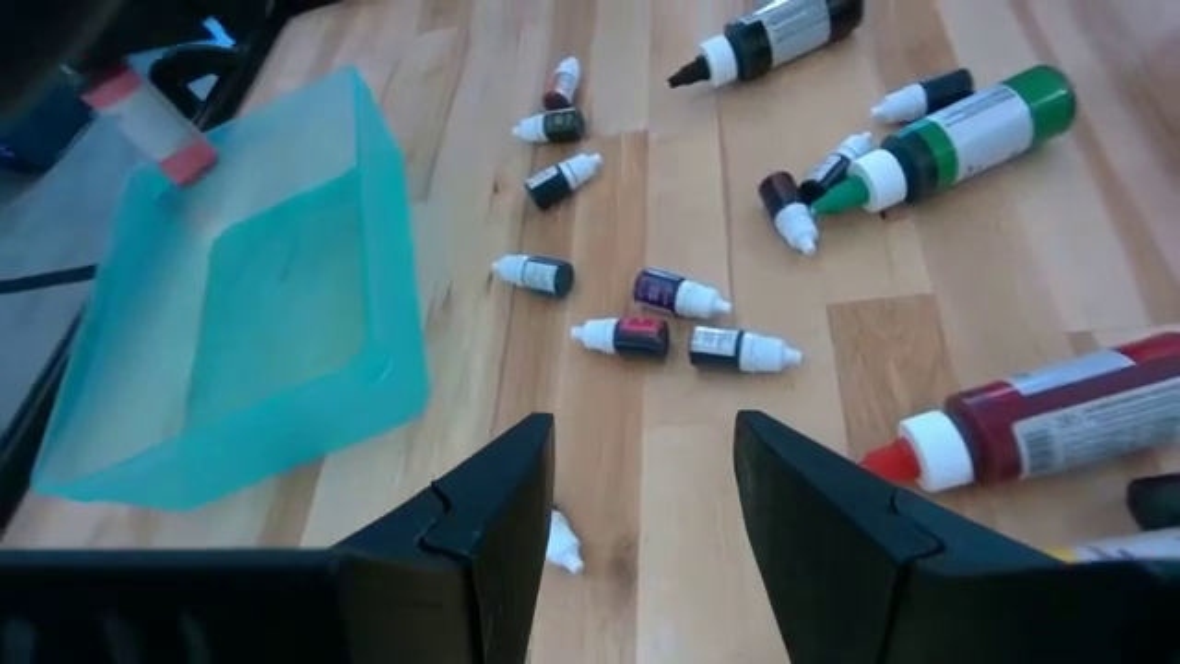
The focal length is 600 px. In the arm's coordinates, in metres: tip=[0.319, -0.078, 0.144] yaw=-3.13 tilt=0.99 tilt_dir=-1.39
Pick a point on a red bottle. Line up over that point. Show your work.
Red bottle: pixel (1079, 412)
Going straight down, the gripper lands at: (723, 608)
Error right in the image ~ 0.128 m
Error up in the image ~ 0.047 m
Image right, in the arm's axes = (cos(yaw), sin(yaw)) = (cos(-3.13), sin(-3.13)) = (-1.000, -0.012)
Image up, in the arm's axes = (-sin(yaw), cos(yaw)) = (0.012, -1.000)
Move = error right * image right + error up * image up = 0.128 * (-1.000, -0.012) + 0.047 * (0.012, -1.000) = (-0.127, -0.049) m
Goal = tip + move = (0.319, -0.078) + (-0.127, -0.049) = (0.192, -0.127) m
Distance to move = sqrt((-0.127)**2 + (-0.049)**2) = 0.136 m
Already lined up (within 0.02 m)? 0.136 >= 0.02, so no
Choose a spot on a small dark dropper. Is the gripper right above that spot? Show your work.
Small dark dropper: pixel (694, 72)
Going straight down, the gripper lands at: (723, 608)
Error right in the image ~ 0.023 m (measured in the arm's xy plane; from this camera angle, the point appears left of the landing spot)
Error up in the image ~ 0.296 m
Image right, in the arm's axes = (cos(yaw), sin(yaw)) = (cos(-3.13), sin(-3.13)) = (-1.000, -0.012)
Image up, in the arm's axes = (-sin(yaw), cos(yaw)) = (0.012, -1.000)
Move = error right * image right + error up * image up = 0.023 * (-1.000, -0.012) + 0.296 * (0.012, -1.000) = (-0.019, -0.296) m
Goal = tip + move = (0.319, -0.078) + (-0.019, -0.296) = (0.300, -0.374) m
Distance to move = sqrt((-0.019)**2 + (-0.296)**2) = 0.297 m
Lined up (within 0.02 m)? 0.297 >= 0.02, so no
